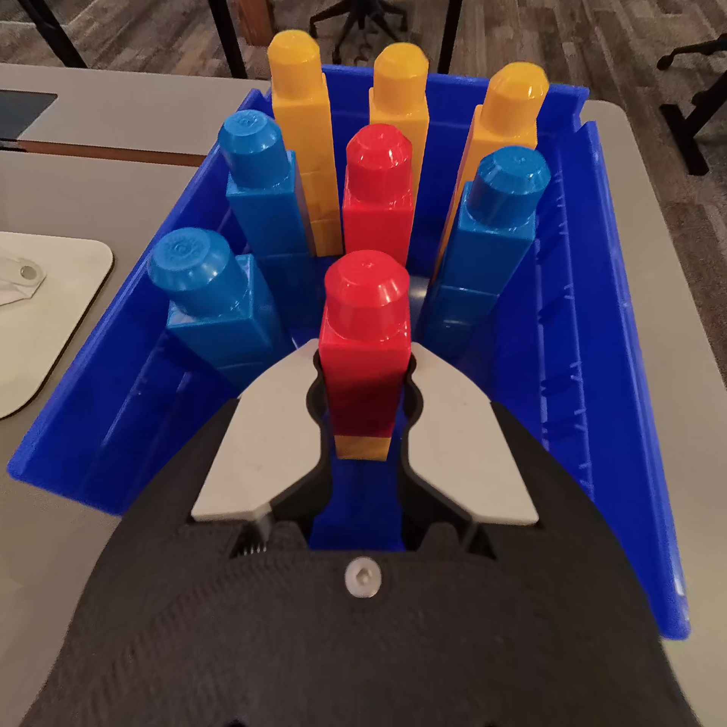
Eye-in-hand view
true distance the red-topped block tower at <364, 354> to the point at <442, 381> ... 1 inch
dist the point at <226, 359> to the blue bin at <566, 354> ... 6 inches
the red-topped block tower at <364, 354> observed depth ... 4 inches
